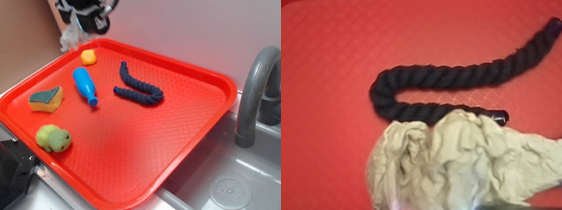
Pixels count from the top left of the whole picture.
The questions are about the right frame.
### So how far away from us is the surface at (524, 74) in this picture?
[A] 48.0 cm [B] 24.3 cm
[B] 24.3 cm

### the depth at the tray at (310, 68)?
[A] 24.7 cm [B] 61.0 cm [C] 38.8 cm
[A] 24.7 cm

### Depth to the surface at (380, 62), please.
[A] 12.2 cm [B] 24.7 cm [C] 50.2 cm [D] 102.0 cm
[B] 24.7 cm

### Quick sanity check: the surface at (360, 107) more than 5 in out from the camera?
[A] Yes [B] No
[A] Yes

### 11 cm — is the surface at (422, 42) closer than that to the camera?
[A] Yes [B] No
[B] No

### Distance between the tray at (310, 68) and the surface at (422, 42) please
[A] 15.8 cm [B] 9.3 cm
[B] 9.3 cm

